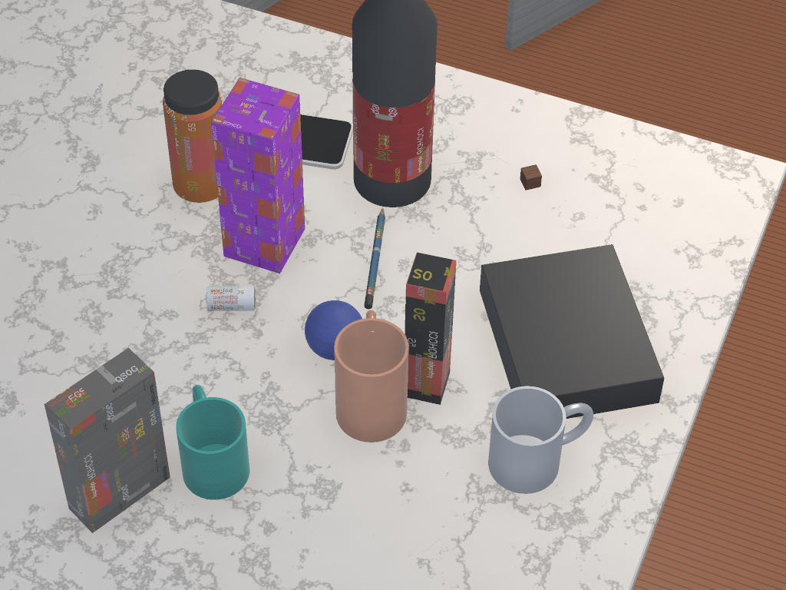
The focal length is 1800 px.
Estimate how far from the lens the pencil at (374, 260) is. 1.95 m.
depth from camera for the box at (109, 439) 1.66 m.
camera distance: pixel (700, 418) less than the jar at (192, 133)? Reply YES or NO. NO.
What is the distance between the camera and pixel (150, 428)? 1.69 m.
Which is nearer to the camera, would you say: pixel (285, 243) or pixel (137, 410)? Pixel (137, 410).
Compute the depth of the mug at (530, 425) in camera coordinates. 1.79 m.
